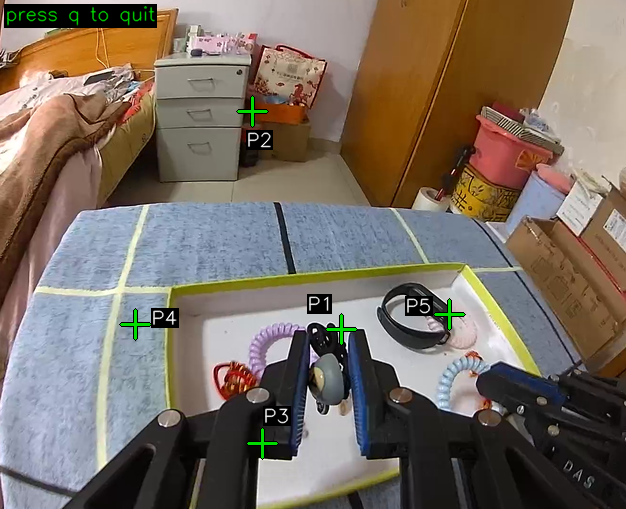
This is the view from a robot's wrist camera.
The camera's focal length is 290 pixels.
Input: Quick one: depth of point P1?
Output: around 22.6 centimetres
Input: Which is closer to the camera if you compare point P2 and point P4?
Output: point P4
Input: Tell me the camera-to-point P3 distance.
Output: around 6.1 centimetres
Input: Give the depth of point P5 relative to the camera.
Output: around 22.3 centimetres
